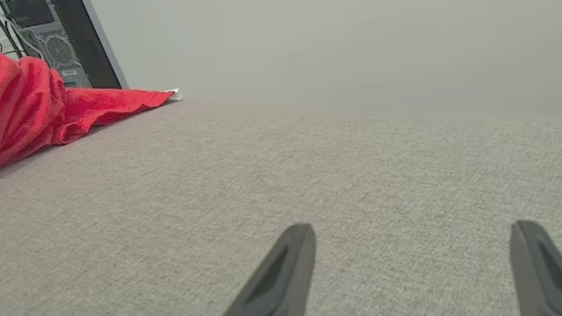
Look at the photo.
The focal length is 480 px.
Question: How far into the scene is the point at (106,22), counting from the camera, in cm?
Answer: About 96.1 cm.

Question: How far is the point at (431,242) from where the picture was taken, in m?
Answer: About 0.163 m.

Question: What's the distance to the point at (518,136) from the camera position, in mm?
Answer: About 239 mm.

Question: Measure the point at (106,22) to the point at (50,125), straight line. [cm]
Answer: About 60.1 cm.

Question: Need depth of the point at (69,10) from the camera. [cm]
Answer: About 156.3 cm.

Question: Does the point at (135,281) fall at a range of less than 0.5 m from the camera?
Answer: Yes.

